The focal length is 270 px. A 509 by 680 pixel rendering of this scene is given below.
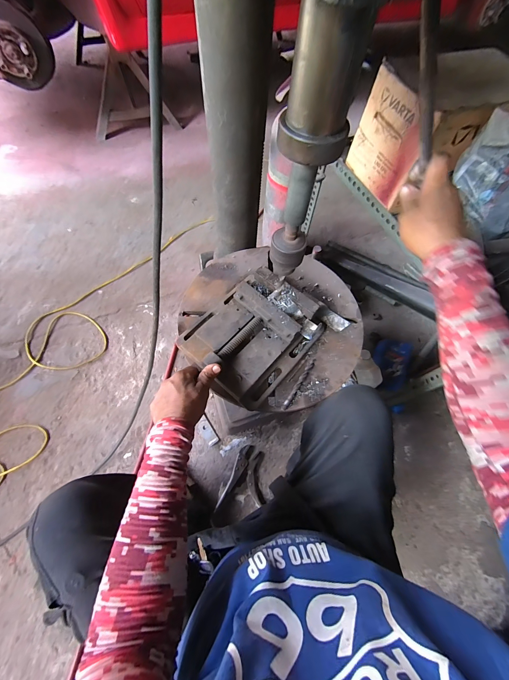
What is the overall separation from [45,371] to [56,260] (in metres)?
0.492

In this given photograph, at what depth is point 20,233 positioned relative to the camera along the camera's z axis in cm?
120.1

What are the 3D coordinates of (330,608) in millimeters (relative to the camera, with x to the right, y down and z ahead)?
(76, 269, 273)

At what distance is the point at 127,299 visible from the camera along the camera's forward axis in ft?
3.481

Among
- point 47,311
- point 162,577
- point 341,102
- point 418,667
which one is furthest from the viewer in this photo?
point 47,311

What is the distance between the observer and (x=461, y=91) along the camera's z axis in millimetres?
514

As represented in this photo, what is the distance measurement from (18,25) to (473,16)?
2.441 meters

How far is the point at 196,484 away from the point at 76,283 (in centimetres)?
89.6

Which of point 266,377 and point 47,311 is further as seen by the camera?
point 47,311

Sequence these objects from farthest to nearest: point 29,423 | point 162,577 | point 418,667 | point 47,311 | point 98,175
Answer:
point 98,175, point 47,311, point 29,423, point 162,577, point 418,667

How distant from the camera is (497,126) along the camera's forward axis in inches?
17.06

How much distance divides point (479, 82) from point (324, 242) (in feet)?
2.510

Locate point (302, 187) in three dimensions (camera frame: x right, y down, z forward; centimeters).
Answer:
(5.5, -17.7, 31.4)

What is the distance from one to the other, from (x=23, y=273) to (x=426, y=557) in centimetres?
170.1

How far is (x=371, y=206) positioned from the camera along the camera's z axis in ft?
2.063

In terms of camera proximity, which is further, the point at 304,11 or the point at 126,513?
the point at 126,513

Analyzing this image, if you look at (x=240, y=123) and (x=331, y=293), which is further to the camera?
(x=331, y=293)

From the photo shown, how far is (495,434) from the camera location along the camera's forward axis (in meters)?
0.276

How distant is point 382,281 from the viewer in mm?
1127

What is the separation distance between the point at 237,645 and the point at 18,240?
1553 millimetres

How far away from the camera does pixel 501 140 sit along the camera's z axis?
43.3cm

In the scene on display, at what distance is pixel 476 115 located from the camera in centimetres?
47.3

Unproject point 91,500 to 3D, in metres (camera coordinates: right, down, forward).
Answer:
(-0.236, 0.232, 0.395)
